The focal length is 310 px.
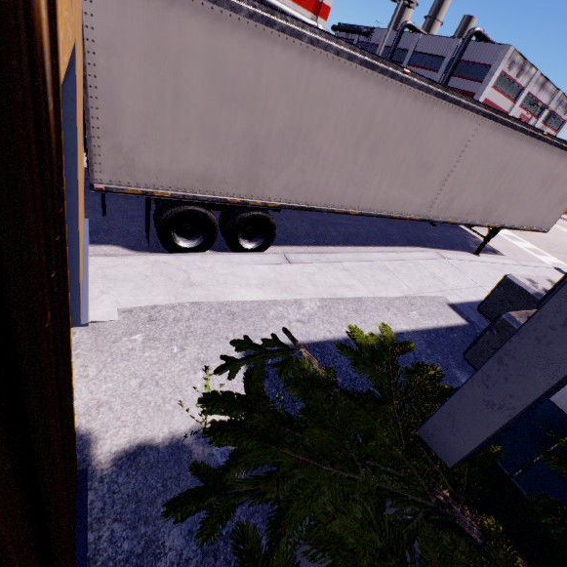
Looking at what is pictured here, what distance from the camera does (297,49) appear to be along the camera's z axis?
15.4 ft

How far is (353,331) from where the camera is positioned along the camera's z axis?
1654 mm

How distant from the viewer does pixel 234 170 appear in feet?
17.8

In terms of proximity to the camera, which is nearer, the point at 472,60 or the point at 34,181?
the point at 34,181

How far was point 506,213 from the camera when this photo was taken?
9935mm

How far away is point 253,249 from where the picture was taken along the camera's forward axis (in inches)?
262

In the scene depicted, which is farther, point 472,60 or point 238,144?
point 472,60

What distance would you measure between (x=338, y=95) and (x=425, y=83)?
1942mm

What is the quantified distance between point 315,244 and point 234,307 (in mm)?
4190

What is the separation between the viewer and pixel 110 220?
643 cm

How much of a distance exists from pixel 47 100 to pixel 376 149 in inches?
260

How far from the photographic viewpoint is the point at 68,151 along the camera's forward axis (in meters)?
2.34

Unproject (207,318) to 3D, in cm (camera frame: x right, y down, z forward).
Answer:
(-94, 44, 390)

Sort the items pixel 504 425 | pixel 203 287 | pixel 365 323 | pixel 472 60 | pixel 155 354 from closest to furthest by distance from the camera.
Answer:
pixel 504 425 < pixel 155 354 < pixel 203 287 < pixel 365 323 < pixel 472 60

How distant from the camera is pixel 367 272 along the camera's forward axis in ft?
22.3

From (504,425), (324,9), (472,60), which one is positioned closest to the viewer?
(504,425)

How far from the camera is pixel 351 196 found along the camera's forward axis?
6.87 meters

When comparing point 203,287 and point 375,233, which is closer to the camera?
point 203,287

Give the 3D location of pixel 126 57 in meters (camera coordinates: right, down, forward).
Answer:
(-1.95, -2.82, 3.99)

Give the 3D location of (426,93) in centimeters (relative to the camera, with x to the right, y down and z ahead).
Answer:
(278, -368, 601)

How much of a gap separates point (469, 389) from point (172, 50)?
500 centimetres

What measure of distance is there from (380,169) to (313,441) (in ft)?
21.7

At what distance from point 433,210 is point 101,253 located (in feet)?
25.8
